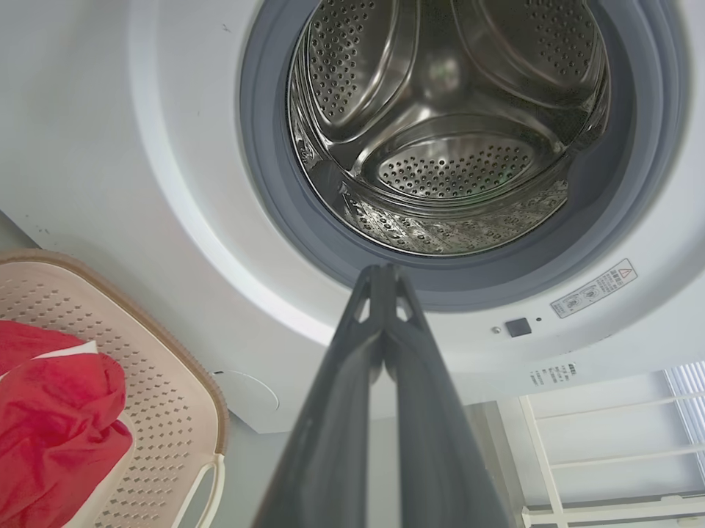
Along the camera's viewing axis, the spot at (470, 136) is 64.2 cm out.
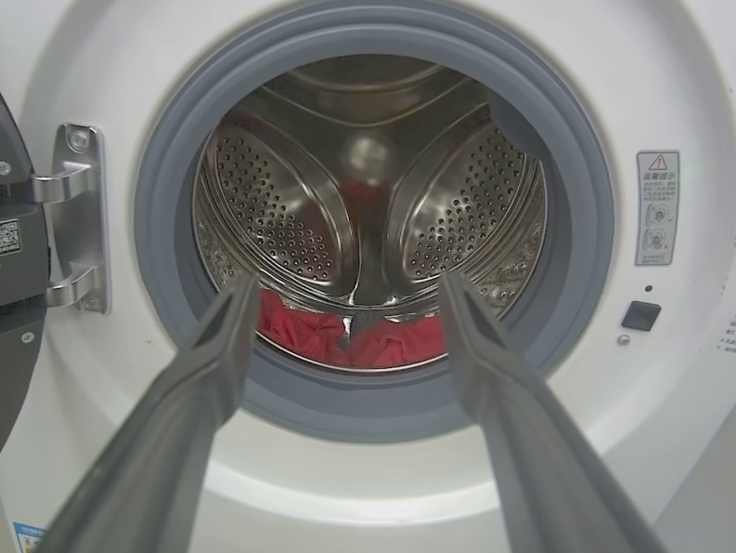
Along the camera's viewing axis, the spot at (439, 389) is 42.6 cm out.
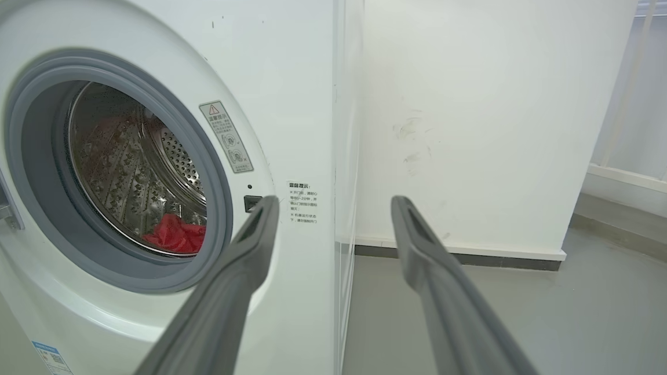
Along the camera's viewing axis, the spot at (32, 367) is 61.9 cm out.
